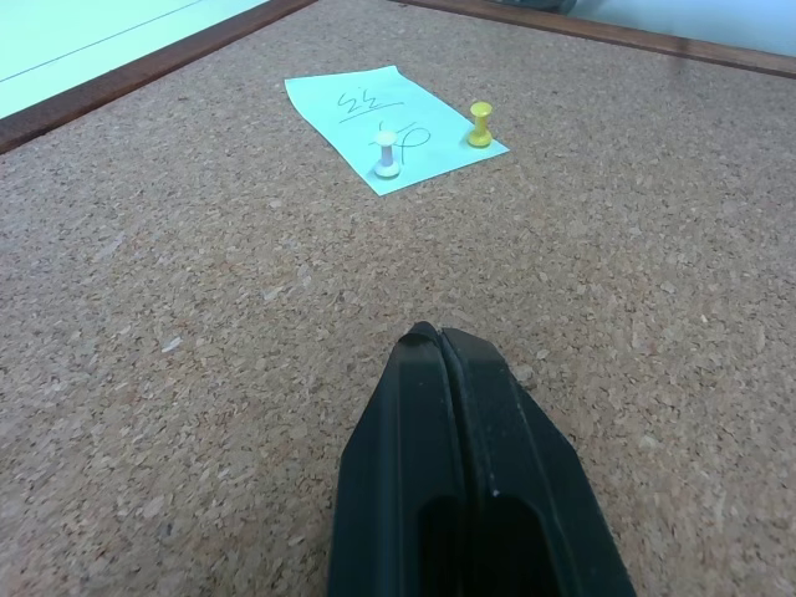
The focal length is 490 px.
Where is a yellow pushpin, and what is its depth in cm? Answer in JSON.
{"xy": [479, 124], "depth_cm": 15.8}
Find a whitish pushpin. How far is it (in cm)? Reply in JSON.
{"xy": [388, 154], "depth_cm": 15.5}
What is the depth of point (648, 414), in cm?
9.7
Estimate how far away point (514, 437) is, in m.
0.06
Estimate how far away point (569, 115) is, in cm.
17.7
